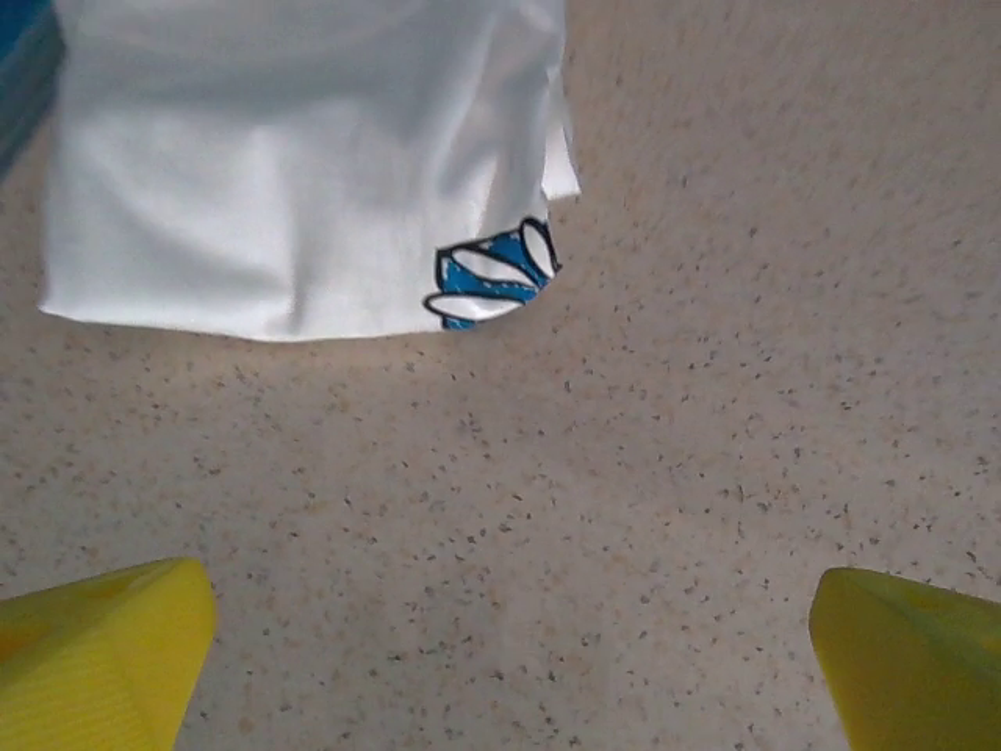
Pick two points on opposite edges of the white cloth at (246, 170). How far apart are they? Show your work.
Actual span ≈ 17.2 cm
Opposite edges: (52, 170), (573, 170)
Span in the image = 573 - 52 = 521 px
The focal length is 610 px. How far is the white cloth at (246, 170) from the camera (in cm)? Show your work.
Depth = focal length · actual span / span in the image = 610 · 17.2 / 521 = 20.1 cm
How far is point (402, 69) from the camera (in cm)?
20.8
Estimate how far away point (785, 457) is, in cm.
22.6
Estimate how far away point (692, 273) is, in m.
0.25
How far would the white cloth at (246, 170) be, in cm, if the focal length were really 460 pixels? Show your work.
Depth = focal length · actual span / span in the image = 460 · 17.2 / 521 = 15.2 cm
